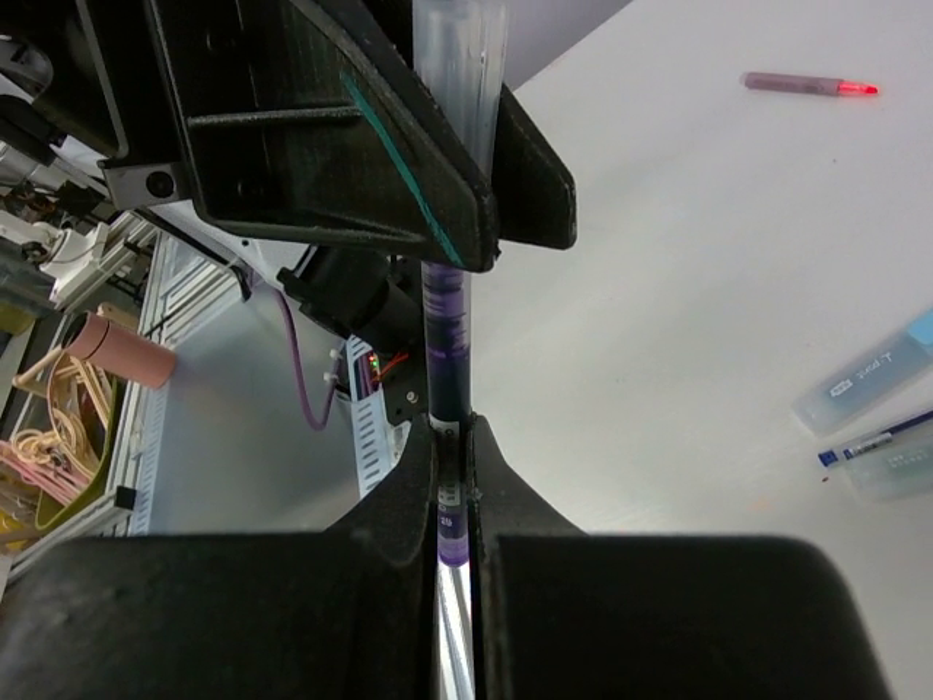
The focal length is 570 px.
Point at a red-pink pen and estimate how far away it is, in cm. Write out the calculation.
Location: (809, 83)
Edge pixels: (742, 79), (877, 91)
Span in pixels = sqrt((877 - 742)**2 + (91 - 79)**2) = 136 px
Physical span ~ 10.2 cm
Depth = focal length * physical span / span in pixels = 570 * 10.2 / 136 = 42.8 cm
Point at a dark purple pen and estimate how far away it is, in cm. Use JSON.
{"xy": [445, 328], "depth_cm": 11.2}
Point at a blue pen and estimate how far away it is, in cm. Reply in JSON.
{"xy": [872, 445], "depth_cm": 31.5}
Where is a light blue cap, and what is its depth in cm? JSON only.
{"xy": [922, 330], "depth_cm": 31.8}
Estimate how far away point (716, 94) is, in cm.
49.7
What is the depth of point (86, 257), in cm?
122.4
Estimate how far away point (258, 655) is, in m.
0.031
